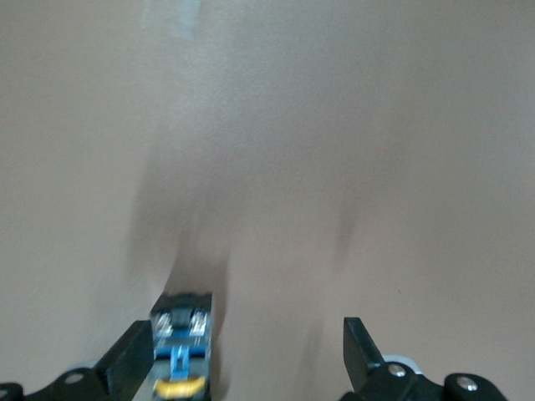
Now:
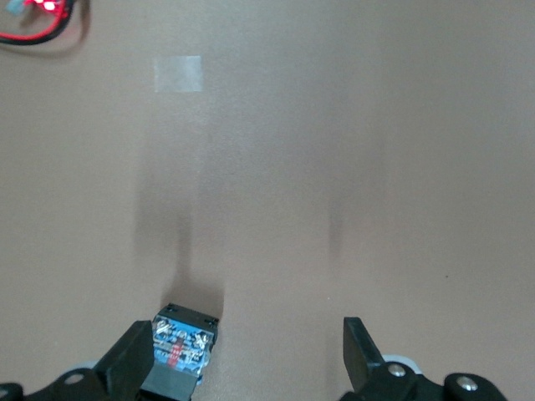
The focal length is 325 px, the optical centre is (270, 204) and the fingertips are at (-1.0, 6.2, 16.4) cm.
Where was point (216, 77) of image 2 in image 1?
[213, 29]
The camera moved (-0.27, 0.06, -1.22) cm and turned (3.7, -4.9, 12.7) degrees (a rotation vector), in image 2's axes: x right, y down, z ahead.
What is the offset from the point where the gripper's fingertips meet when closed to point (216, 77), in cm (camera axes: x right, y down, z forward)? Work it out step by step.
Match in image 1: (213, 29)
Lens distortion: small
With the camera's turn undone = (213, 29) rotated by (-3.7, 4.9, -12.7) degrees = (209, 70)
Shift in x = 209 - 216 = -7 px, too small to triangulate
Depth by eye ≈ 20.9 cm
Right of the camera = (x - centre x) * depth / focal length = (216 - 270) * 20.9 / 325 = -3.5 cm
Down from the camera = (y - centre y) * depth / focal length = (77 - 204) * 20.9 / 325 = -8.2 cm
Offset = (right, down, depth) - fingertips = (-3.5, -8.2, 20.9) - (-1.0, 6.2, 16.4) = (-2.5, -14.4, 4.5) cm
Between the fingers? no
